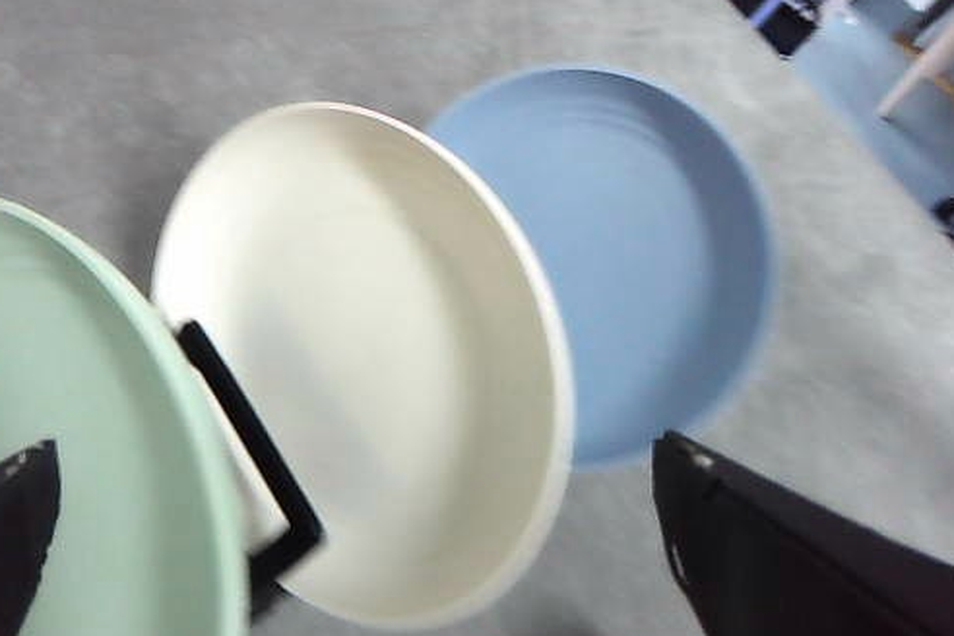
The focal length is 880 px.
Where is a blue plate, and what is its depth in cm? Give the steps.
Pixel: (636, 204)
Edge pixels: (552, 66), (706, 416)
Apparent span = sqrt((706 - 552)^2 + (416 - 66)^2) = 382 px
Real span ≈ 18.3 cm
Distance = focal length * real span / apparent span = 880 * 18.3 / 382 = 42.2 cm
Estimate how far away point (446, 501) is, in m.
0.334
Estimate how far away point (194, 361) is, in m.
0.368
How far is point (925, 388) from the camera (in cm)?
66.4
